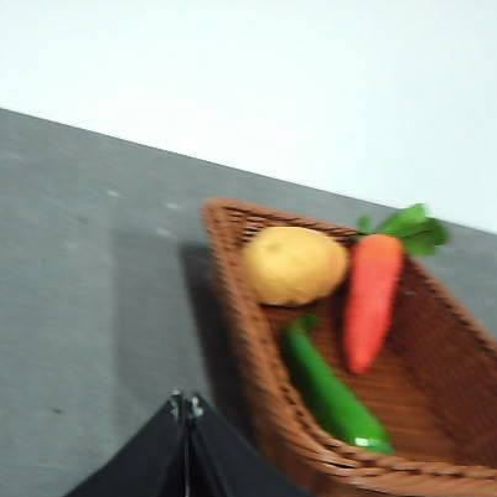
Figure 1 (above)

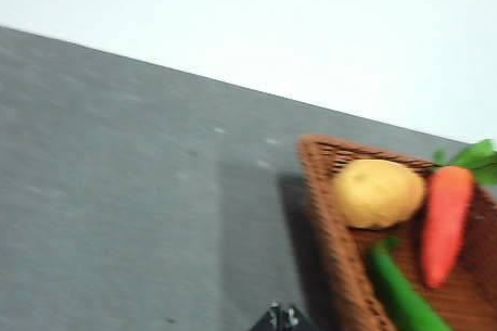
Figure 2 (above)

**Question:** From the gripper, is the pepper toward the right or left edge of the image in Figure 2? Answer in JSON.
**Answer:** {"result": "right"}

